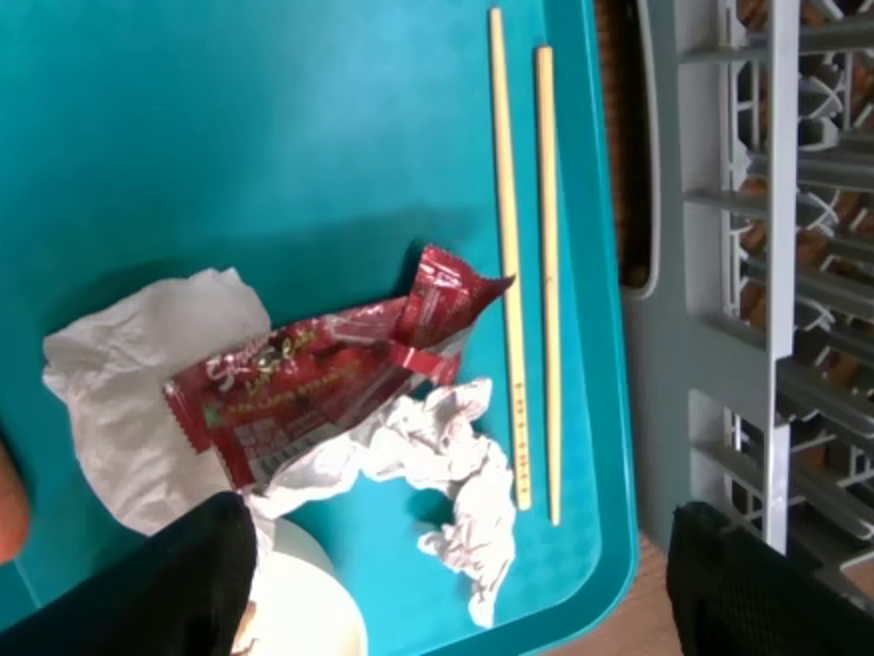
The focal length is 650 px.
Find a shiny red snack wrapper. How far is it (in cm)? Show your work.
Position in the image: (283, 393)
Edge pixels: (191, 441), (508, 283)
Apparent span = √((508 − 191)² + (441 − 283)²) = 354 px
Real span ≈ 13.2 cm
Depth = focal length × real span / apparent span = 650 × 13.2 / 354 = 24.2 cm
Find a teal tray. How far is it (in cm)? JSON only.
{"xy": [131, 109], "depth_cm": 24.1}
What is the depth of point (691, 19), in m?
0.232
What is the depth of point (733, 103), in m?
0.237
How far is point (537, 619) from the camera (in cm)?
36.4
